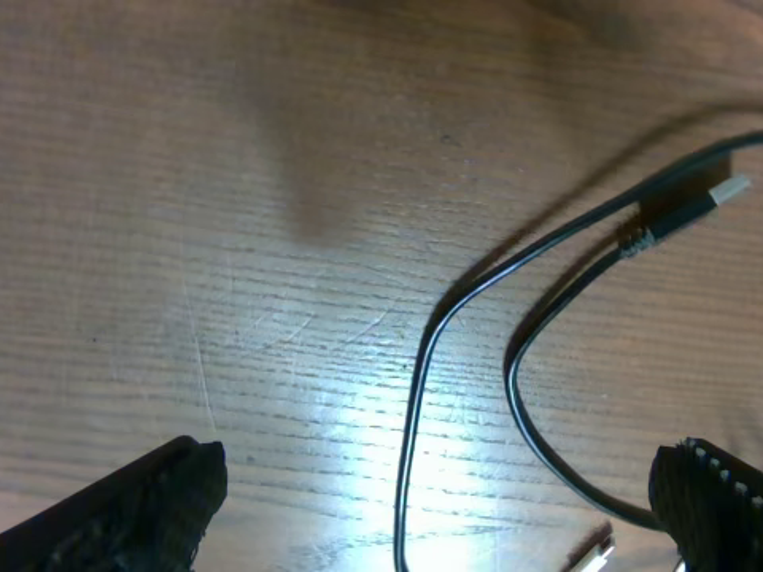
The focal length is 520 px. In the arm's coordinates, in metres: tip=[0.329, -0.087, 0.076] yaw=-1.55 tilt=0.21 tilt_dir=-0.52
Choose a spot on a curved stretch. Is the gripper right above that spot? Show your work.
Curved stretch: pixel (655, 185)
Spot straight below the gripper: (412, 317)
Gap right in the image ≈ 0.080 m
Gap up in the image ≈ 0.045 m
Image right, in the arm's axes = (cos(yaw), sin(yaw)) = (cos(-1.55), sin(-1.55)) = (0.021, -1.000)
Image up, in the arm's axes = (-sin(yaw), cos(yaw)) = (1.000, 0.021)
Move = gap right · image right + gap up · image up = 0.080 · (0.021, -1.000) + 0.045 · (1.000, 0.021) = (0.047, -0.079) m
Goal = tip + move = (0.329, -0.087) + (0.047, -0.079) = (0.376, -0.166) m
Length of the move = √(0.047² + (-0.079)²) = 0.092 m
Lined up (within 0.02 m)? 0.092 ≥ 0.02, so no
